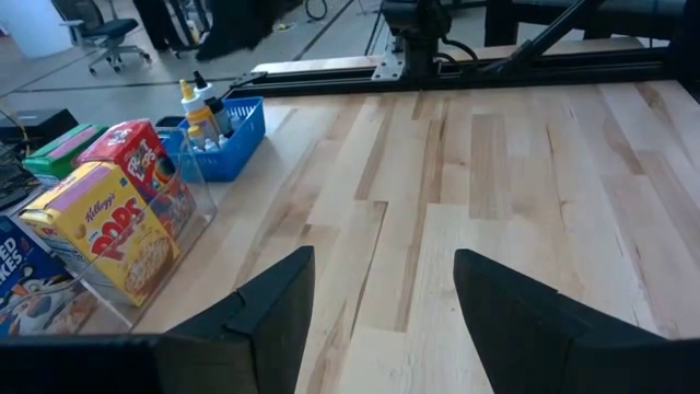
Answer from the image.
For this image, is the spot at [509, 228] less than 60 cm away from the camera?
Yes
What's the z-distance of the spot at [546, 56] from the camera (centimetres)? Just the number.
58.6
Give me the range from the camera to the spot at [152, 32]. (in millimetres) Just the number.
3908
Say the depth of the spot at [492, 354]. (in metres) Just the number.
0.083
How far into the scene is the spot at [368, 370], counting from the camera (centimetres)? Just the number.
26.6
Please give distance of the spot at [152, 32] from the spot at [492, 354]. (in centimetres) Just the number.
484.3
